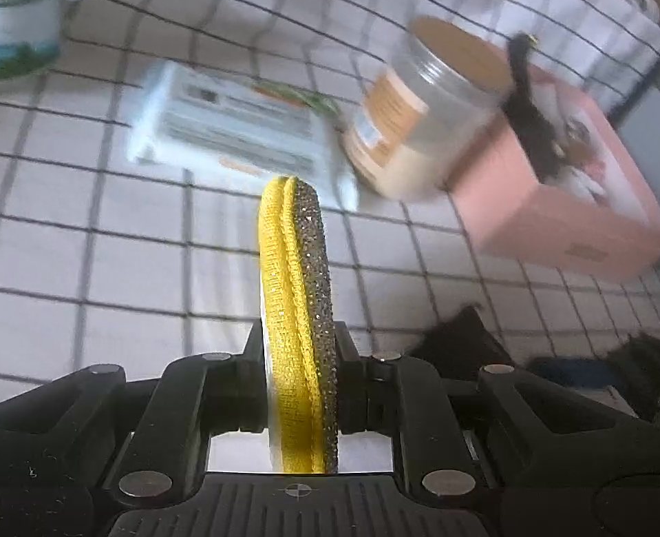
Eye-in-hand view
In camera coordinates, the point at (x=45, y=14) has a depth of 0.214 m.
Between the point at (x=501, y=70) and the point at (x=292, y=316), the more distant from the lens is the point at (x=501, y=70).
The point at (x=159, y=134) is at a depth of 0.249 m.
